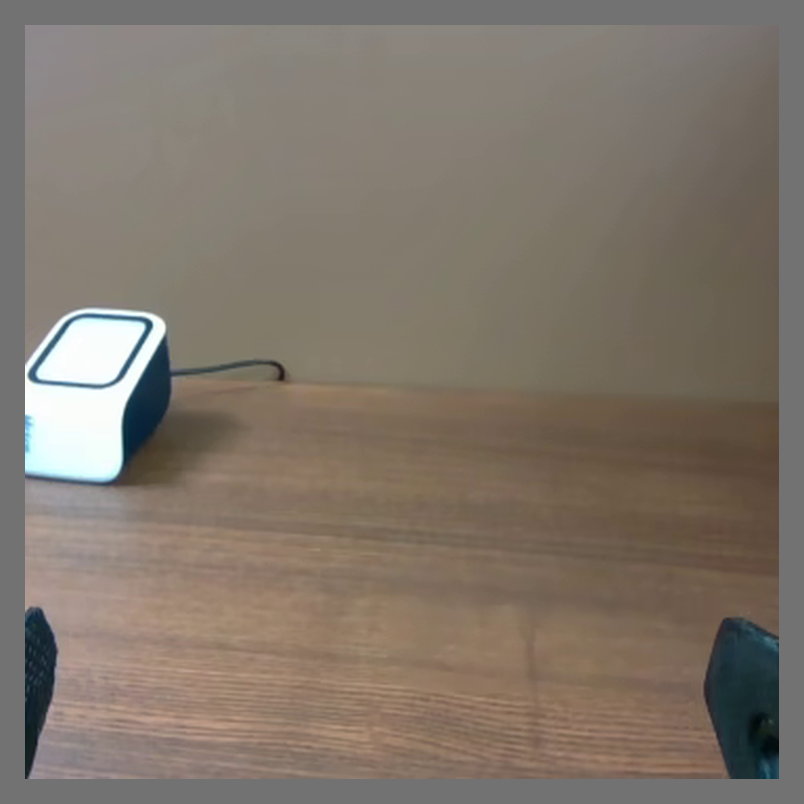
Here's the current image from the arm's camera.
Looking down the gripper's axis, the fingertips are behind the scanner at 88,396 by 35 centimeters.
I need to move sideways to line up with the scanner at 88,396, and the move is 20 centimeters to the left.
